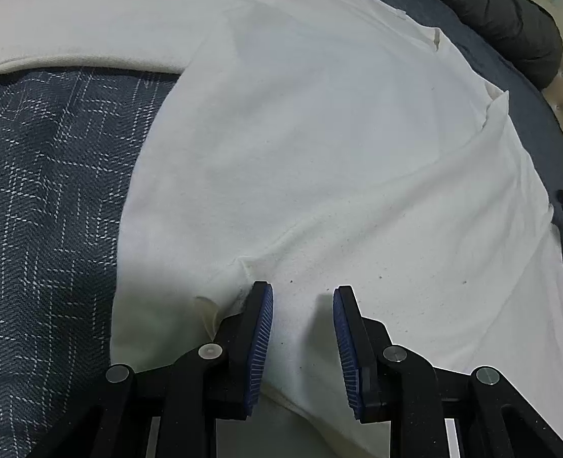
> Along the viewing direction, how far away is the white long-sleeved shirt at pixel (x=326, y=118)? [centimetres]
Approx. 16.0 cm
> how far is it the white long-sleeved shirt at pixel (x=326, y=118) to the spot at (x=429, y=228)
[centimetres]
Approx. 8.9 cm
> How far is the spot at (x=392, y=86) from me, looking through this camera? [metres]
Approx. 0.214 m
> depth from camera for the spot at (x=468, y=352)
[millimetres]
Approx. 158 mm
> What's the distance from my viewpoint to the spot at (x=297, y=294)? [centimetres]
Approx. 12.4 cm
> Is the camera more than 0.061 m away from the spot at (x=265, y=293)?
Yep
